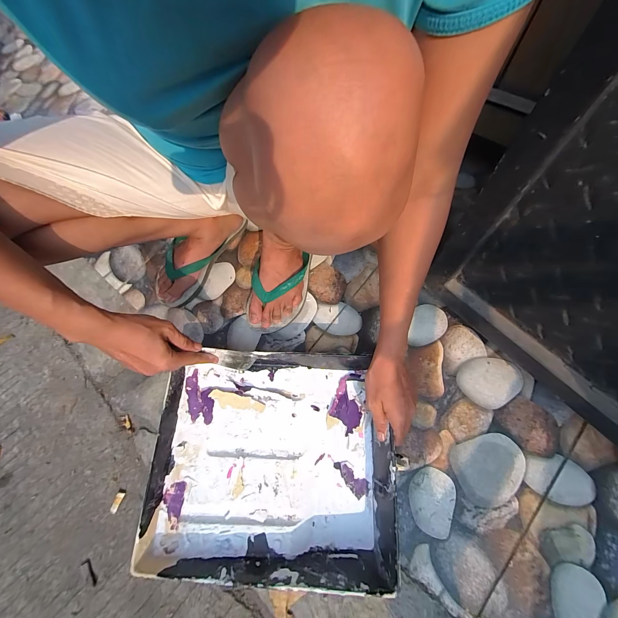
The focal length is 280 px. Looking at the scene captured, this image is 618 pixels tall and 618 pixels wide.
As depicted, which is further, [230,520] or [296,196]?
[230,520]

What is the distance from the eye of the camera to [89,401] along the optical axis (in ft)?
1.69

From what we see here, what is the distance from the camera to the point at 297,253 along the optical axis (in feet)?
1.72

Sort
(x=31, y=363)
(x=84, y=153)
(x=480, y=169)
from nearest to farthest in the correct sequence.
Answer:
(x=480, y=169) < (x=84, y=153) < (x=31, y=363)

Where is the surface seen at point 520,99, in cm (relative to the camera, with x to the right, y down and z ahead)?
(17.8, -17.5, 23.4)

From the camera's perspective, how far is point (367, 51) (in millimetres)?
120

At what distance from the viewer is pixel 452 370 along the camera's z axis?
465 mm

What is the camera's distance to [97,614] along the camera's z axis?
38.5cm

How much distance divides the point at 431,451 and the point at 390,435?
9.9cm

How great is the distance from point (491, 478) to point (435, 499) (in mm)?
88

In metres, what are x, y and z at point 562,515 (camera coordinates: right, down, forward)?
(0.354, 0.289, 0.390)

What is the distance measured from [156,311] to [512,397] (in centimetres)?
65.5

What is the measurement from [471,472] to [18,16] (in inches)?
24.33

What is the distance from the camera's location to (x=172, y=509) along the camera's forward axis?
400mm

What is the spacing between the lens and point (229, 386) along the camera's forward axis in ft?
1.51

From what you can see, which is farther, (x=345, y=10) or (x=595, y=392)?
(x=595, y=392)

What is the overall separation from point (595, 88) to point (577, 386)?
1.108ft

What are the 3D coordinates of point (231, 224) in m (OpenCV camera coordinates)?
(-0.156, -0.170, 0.559)

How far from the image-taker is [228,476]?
415 mm

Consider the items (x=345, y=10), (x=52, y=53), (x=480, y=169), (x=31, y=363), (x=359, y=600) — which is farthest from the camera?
(x=31, y=363)

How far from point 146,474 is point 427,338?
0.53 metres

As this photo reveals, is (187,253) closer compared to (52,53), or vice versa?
(52,53)

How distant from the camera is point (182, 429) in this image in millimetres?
440
